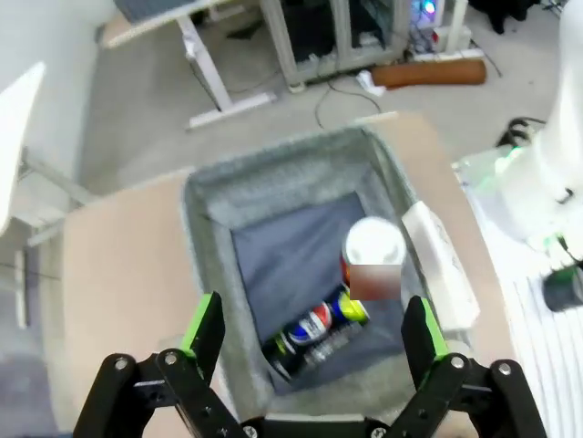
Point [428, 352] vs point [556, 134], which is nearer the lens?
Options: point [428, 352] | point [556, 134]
point [428, 352]

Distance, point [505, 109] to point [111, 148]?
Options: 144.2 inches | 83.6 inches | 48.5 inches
83.6 inches

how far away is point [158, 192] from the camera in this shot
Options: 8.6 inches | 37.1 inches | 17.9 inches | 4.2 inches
17.9 inches

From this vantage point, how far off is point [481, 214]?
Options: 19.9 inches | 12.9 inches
19.9 inches

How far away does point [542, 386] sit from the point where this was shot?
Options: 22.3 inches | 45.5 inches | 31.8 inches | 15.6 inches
15.6 inches

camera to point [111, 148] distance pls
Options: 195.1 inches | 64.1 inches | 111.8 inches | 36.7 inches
64.1 inches

